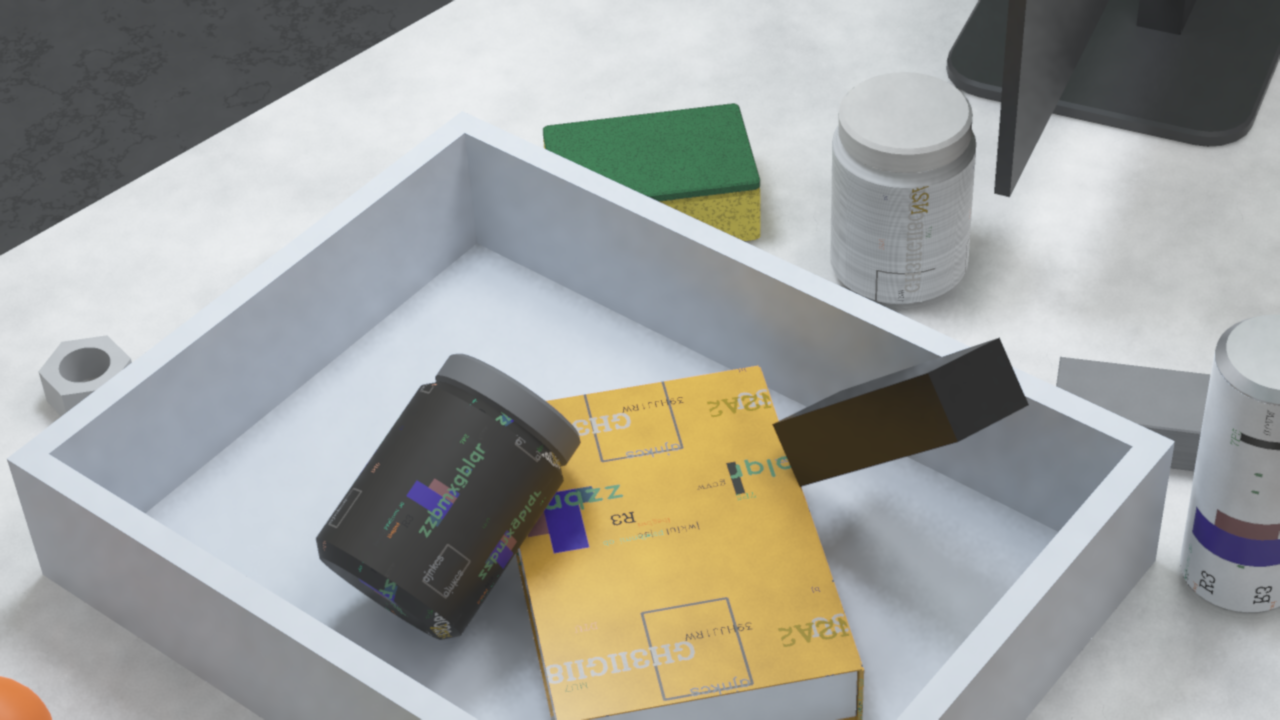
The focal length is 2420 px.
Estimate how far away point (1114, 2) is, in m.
1.367
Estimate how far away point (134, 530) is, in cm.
100.9
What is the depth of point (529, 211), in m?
1.201
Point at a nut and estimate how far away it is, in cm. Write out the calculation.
Position in the image: (79, 368)
Edges: (44, 392), (112, 340)
Span in pixels = sqrt((112 - 44)^2 + (392 - 340)^2) = 86 px
Physical span: about 4.2 cm
Distance = focal length * physical span / span in pixels = 2420 * 4.2 / 86 = 118.2 cm
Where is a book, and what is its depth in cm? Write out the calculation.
Position in the image: (685, 565)
Edges: (523, 589), (819, 541)
Span in pixels = sqrt((819 - 523)^2 + (589 - 541)^2) = 300 px
Physical span: about 12.9 cm
Distance = focal length * physical span / span in pixels = 2420 * 12.9 / 300 = 104.1 cm
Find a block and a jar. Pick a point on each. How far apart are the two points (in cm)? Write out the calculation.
Block: pixel (902, 413), depth: about 98.9 cm
Jar: pixel (449, 496), depth: about 100.4 cm
Difference in the image plane: about 19.0 cm
Depth difference = 100.4 - 98.9 = 1.5 cm
Straight-line distance = sqrt(difference in the image plane^2 + depth difference^2) = sqrt(19.0^2 + 1.5^2) = 19.1 cm
